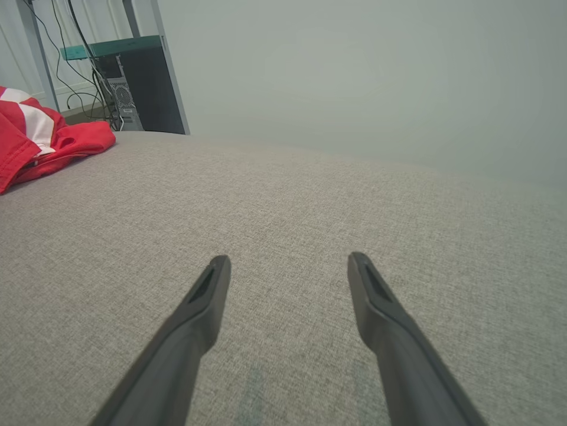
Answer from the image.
What's the z-distance of the spot at column 183, row 309 from the camera?
=> 7.8 centimetres
In this image, is the spot at column 454, row 149 over 30 centimetres away from the camera?
=> yes
Check which of the pale wall at column 380, row 76 and the spot at column 51, row 168 is farther from the camera.
=> the pale wall at column 380, row 76
depth from camera for the spot at column 166, row 241
=> 21.5 centimetres
What is the true 3D distance from the spot at column 166, row 241 to the spot at column 51, row 168?
=> 25.3 centimetres
How far is the spot at column 93, row 220 away from the pale wall at column 380, row 76?
=> 53.4 centimetres
how far is it the spot at column 454, row 149 to the spot at column 179, row 382
=> 62.1 centimetres
I'd like to know the distance between the spot at column 183, row 309 and the spot at column 322, row 383.
=> 7.6 centimetres
